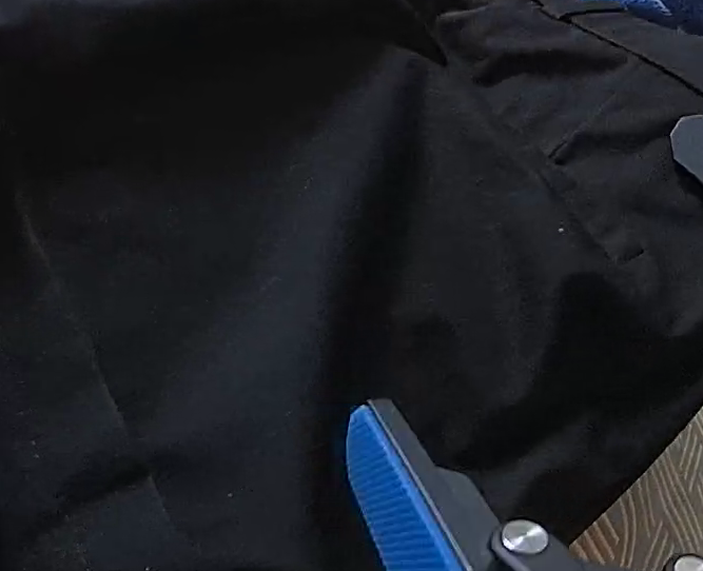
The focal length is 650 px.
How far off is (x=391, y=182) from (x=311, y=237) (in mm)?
37

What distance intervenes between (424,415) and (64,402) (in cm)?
9.2

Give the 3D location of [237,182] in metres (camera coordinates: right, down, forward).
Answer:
(-0.030, -0.028, 0.173)

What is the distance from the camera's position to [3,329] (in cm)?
12.5

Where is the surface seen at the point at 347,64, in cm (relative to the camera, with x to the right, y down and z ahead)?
(0.1, -7.4, 21.3)

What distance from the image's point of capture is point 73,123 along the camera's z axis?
0.492ft

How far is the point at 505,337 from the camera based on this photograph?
7.44 inches

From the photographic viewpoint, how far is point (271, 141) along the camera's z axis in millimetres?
184

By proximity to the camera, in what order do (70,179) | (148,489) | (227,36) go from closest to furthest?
1. (148,489)
2. (70,179)
3. (227,36)

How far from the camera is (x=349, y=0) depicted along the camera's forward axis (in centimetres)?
21.6

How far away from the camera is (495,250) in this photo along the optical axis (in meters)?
0.20

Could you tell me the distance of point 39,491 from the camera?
4.50 inches

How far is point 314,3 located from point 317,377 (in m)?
0.13

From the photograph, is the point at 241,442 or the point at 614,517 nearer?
the point at 241,442

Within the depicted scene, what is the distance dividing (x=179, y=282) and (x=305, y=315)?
0.104 ft

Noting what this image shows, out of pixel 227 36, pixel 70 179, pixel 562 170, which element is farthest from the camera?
pixel 562 170

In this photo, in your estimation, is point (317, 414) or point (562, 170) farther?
point (562, 170)

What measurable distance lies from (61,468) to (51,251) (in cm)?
5.0

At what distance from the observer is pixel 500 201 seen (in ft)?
0.69

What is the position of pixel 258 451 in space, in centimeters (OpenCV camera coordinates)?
(-2.0, 3.7, 14.2)

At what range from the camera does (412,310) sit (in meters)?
0.18

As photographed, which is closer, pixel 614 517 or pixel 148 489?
pixel 148 489

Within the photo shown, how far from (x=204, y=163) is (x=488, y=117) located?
0.11 metres
